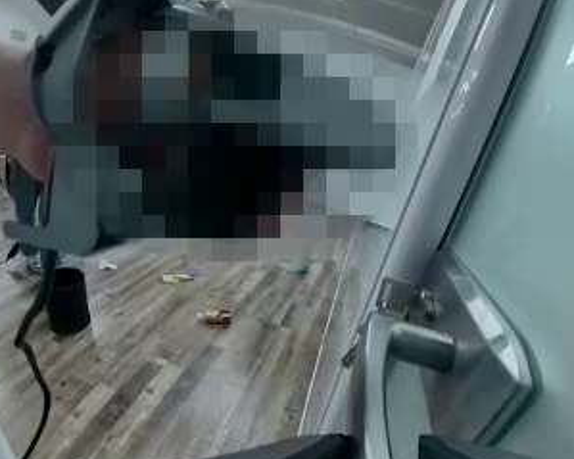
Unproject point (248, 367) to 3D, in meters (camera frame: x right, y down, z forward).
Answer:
(-0.208, 0.635, 1.301)

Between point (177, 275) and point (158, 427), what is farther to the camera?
point (177, 275)

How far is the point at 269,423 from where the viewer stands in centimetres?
103.7

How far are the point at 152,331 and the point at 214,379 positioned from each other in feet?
1.410

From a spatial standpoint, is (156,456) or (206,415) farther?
(206,415)

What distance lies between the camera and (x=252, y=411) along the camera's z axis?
3.550 feet

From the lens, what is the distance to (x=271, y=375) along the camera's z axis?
4.200 ft

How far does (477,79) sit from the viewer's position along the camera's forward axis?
0.196 meters

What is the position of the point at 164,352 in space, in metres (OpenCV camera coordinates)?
(-0.601, 0.541, 1.307)

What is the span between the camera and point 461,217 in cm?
22.8

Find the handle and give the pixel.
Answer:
(384, 440)

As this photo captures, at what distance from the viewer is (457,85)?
0.706 ft

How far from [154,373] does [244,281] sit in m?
0.896

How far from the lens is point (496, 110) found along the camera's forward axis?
192 millimetres

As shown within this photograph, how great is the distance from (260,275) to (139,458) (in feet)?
4.502

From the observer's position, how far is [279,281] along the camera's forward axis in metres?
2.059

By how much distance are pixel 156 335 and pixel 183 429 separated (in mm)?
538

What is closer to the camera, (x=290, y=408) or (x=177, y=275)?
(x=290, y=408)
